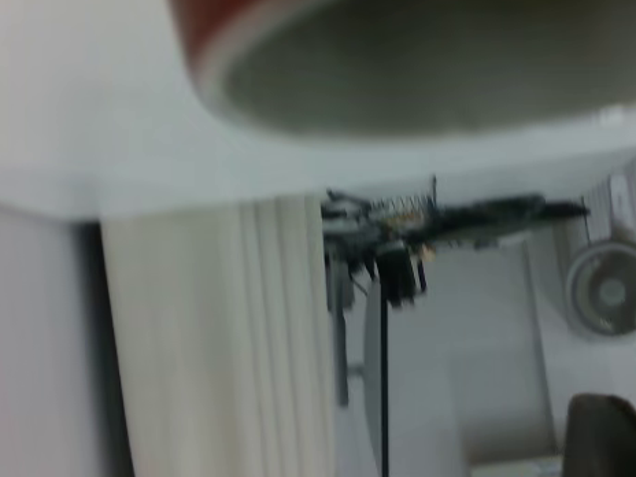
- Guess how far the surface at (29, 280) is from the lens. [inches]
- Depth: 24.9 inches.
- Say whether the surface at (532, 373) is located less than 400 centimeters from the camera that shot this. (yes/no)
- Yes.
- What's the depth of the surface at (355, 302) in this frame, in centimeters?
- About 211.2 centimeters from the camera.
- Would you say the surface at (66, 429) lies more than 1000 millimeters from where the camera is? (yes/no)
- No.
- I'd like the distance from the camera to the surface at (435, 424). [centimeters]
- About 273.3 centimeters from the camera.
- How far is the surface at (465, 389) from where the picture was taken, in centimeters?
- The camera is 272.3 centimeters from the surface at (465, 389).
